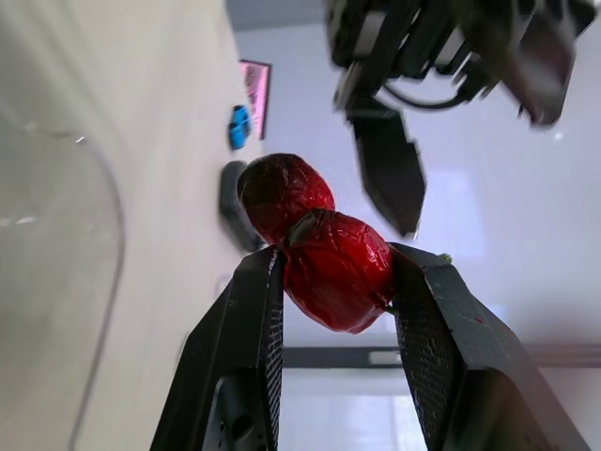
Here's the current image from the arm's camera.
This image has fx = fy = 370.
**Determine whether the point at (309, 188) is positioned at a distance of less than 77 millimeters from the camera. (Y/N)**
N.

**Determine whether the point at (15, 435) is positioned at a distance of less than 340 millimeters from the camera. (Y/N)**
Y.

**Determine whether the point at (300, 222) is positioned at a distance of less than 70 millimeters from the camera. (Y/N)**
N.

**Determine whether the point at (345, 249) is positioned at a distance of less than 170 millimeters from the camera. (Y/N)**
Y.

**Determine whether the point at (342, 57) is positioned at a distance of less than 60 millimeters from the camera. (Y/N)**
N.

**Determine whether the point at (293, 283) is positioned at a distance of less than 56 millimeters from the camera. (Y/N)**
N.

